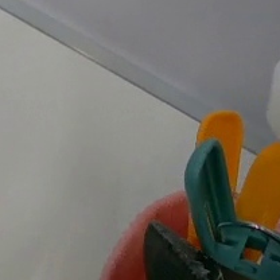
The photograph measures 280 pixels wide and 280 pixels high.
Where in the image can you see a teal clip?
[214, 191]

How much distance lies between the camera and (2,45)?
58.3cm

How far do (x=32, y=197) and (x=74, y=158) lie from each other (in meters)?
0.064

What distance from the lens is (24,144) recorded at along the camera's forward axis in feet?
1.800

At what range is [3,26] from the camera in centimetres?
59.3

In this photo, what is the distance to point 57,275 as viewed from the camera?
1.673 ft

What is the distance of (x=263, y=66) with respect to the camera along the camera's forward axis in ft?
1.862

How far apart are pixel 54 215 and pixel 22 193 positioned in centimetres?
4.0

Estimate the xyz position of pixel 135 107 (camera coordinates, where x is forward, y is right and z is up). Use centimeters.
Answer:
(61.4, -0.7, 3.7)

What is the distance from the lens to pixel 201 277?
0.340ft

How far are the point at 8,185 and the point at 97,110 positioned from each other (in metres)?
0.135

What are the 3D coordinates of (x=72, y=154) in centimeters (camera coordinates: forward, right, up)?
(56.4, -7.3, -1.5)

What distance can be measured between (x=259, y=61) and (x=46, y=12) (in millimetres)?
245

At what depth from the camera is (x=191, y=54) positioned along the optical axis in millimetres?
593

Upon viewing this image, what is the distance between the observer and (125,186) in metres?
0.572
